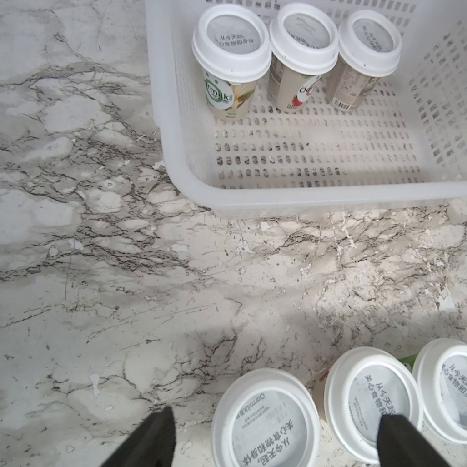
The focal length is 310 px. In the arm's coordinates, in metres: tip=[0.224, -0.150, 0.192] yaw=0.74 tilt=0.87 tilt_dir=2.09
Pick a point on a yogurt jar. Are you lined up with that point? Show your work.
Yogurt jar: at (230, 36)
Spot straight below the gripper: (234, 406)
Error right in the picture ~ -0.018 m
Error up in the picture ~ 0.284 m
Picture right, in the arm's axes = (cos(yaw), sin(yaw)) = (cos(0.74), sin(0.74)) = (0.738, 0.674)
Picture up, in the arm's axes = (-sin(yaw), cos(yaw)) = (-0.674, 0.738)
Move = error right * picture right + error up * picture up = -0.018 * (0.738, 0.674) + 0.284 * (-0.674, 0.738) = (-0.205, 0.197) m
Target = tip + move = (0.224, -0.150) + (-0.205, 0.197) = (0.019, 0.047) m
Length of the move = sqrt((-0.205)**2 + 0.197**2) = 0.284 m
Lined up (within 0.02 m)? 0.284 >= 0.02, so no
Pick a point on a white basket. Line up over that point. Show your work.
White basket: at (414, 149)
Spot straight below the gripper: (234, 406)
Error right in the picture ~ 0.226 m
Error up in the picture ~ 0.271 m
Picture right, in the arm's axes = (cos(yaw), sin(yaw)) = (cos(0.74), sin(0.74)) = (0.738, 0.674)
Picture up, in the arm's axes = (-sin(yaw), cos(yaw)) = (-0.674, 0.738)
Move = error right * picture right + error up * picture up = 0.226 * (0.738, 0.674) + 0.271 * (-0.674, 0.738) = (-0.016, 0.352) m
Target = tip + move = (0.224, -0.150) + (-0.016, 0.352) = (0.208, 0.202) m
Length of the move = sqrt((-0.016)**2 + 0.352**2) = 0.352 m
Lined up before the move (within 0.02 m)? 0.352 >= 0.02, so no
